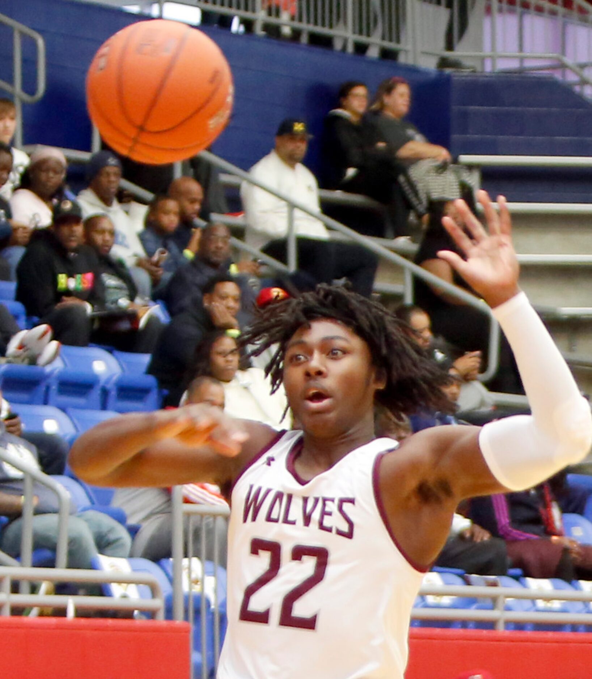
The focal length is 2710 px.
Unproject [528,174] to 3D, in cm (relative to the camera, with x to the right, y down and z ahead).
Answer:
(212, -151, 2472)

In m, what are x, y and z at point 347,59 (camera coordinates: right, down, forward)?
(0.47, -2.57, 24.84)

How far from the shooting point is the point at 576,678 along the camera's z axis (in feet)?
37.9

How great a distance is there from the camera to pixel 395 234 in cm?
2295

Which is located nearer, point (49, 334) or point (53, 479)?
point (53, 479)

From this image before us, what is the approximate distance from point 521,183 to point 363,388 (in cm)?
1847

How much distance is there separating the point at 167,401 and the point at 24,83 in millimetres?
6595

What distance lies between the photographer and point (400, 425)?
11.1 metres

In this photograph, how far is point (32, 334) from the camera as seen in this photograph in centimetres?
1504

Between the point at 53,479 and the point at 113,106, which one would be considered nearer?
the point at 53,479

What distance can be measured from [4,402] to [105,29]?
31.8 feet

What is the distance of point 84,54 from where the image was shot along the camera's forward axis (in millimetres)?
22219

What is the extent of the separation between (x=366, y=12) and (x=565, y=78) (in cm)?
320

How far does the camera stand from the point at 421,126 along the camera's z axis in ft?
83.1

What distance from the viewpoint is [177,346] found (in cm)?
1595

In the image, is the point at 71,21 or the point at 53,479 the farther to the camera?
the point at 71,21

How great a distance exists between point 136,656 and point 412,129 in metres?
12.8

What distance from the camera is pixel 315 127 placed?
24.5m

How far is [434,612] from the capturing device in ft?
37.3

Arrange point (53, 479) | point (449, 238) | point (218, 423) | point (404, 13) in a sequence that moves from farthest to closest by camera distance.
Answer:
point (404, 13) → point (449, 238) → point (53, 479) → point (218, 423)

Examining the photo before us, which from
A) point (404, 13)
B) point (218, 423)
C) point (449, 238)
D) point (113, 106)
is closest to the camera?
point (218, 423)

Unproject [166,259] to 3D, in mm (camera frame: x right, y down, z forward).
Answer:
(-884, -552, 18578)

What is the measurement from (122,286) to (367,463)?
36.4ft
